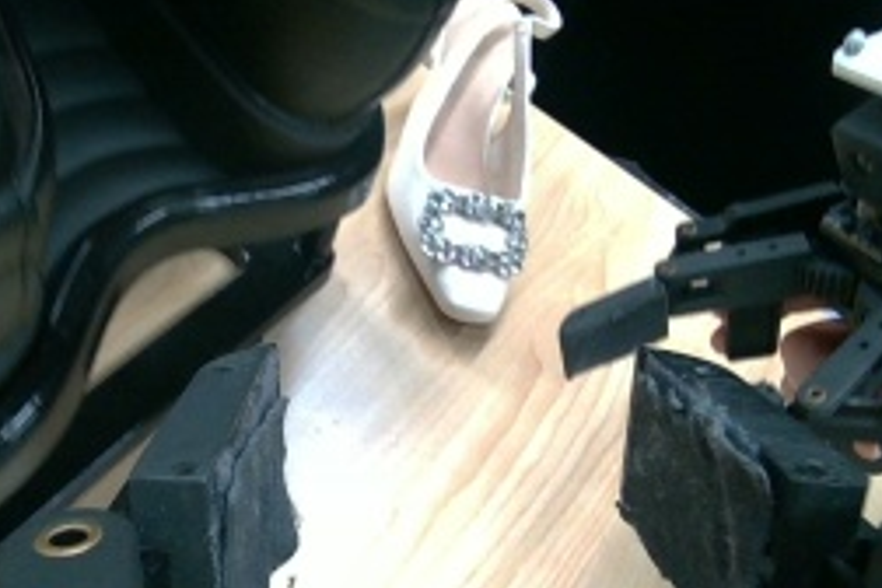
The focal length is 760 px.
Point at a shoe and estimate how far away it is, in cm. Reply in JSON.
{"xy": [460, 159], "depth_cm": 45.5}
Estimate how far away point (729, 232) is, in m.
0.263
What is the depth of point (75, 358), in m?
0.209
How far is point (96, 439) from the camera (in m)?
0.298
